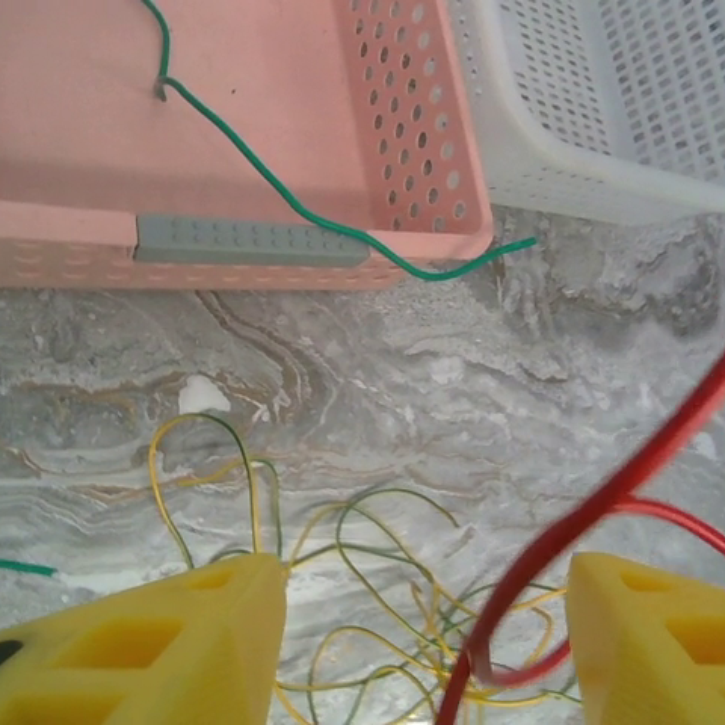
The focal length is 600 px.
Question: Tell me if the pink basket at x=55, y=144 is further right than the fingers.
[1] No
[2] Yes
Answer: [1]

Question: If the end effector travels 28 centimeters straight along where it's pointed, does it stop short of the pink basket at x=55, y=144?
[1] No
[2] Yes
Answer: [1]

